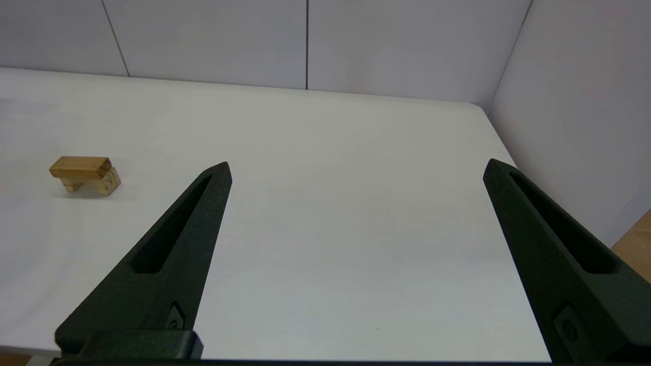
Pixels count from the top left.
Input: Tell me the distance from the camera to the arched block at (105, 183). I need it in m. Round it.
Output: 0.41 m.
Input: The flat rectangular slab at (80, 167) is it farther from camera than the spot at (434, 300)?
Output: Yes.
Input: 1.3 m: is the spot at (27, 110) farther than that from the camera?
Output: No.
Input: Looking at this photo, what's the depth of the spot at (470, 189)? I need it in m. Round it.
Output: 0.45 m.
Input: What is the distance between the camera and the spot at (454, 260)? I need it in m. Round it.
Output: 0.36 m.
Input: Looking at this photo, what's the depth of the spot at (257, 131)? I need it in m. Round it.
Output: 0.55 m.
